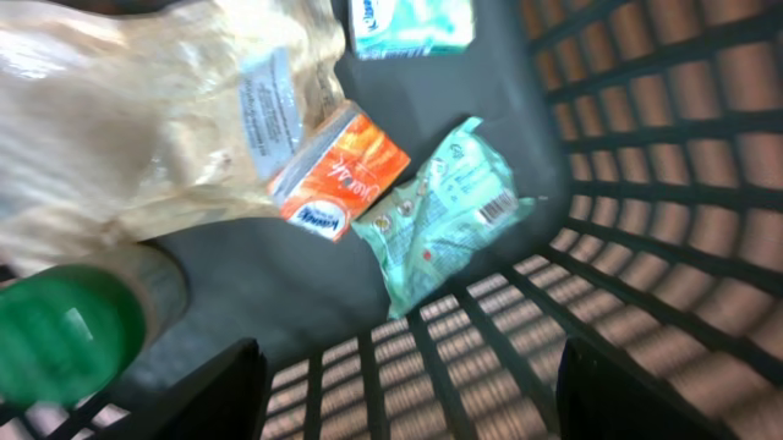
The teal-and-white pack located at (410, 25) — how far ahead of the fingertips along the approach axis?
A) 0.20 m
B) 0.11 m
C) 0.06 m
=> A
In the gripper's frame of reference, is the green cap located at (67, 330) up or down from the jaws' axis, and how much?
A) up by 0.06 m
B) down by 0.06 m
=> B
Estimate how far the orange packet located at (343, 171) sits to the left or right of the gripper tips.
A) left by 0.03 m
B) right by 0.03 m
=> A
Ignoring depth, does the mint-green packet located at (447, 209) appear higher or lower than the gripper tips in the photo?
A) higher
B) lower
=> A
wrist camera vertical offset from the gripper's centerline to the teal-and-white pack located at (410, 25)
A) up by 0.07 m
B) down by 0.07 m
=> A
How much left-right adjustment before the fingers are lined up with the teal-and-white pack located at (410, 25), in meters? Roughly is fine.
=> Right by 0.01 m.
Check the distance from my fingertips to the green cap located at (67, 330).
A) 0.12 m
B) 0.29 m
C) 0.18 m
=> C
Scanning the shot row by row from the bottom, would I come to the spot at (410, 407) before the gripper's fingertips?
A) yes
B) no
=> A
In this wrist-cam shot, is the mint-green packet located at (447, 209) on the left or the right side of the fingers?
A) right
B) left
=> A
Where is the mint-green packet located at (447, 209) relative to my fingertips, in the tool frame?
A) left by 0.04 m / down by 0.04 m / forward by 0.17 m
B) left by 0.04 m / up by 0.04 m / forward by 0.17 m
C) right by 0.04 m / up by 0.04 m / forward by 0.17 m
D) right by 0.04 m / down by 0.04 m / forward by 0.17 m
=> D
